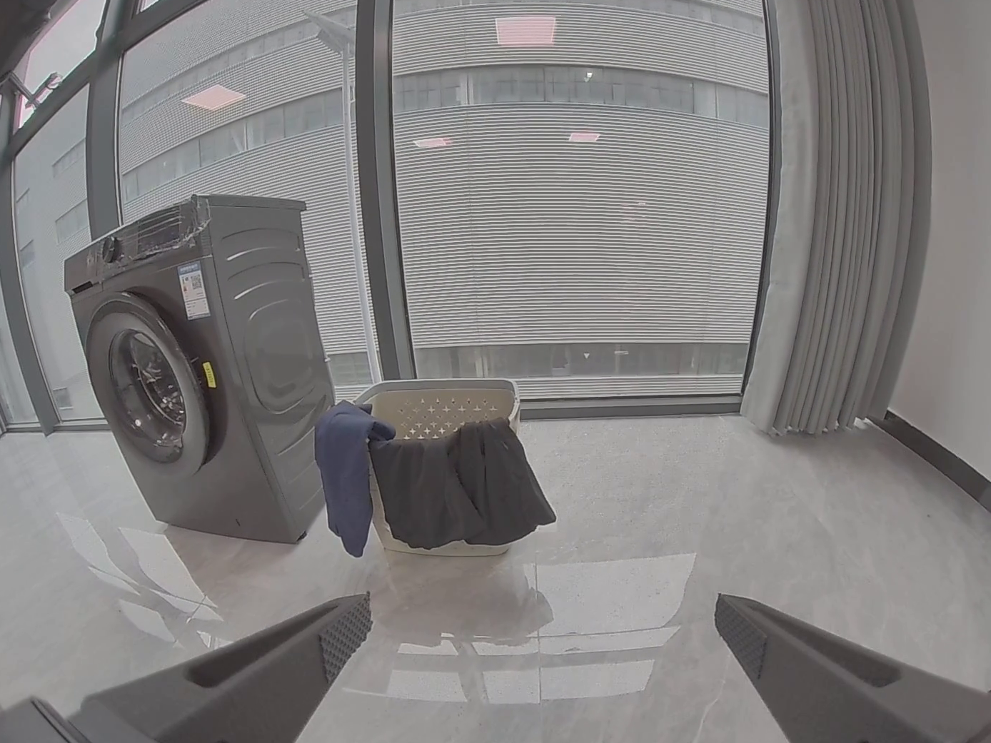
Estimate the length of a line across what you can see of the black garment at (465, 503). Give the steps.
Real size ≈ 21.6 cm
Edges: (453, 433), (473, 543)
Apparent size = √((473 - 453)² + (543 - 433)²) = 112 px
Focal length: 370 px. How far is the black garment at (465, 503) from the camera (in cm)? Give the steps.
Distance from the camera = focal length × real size / apparent size = 370 × 21.6 / 112 = 71.4 cm
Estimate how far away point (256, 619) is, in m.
0.623
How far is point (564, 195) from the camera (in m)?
1.204
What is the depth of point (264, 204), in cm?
67.4
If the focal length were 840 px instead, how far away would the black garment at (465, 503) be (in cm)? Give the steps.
Distance from the camera = focal length × real size / apparent size = 840 × 21.6 / 112 = 162.0 cm
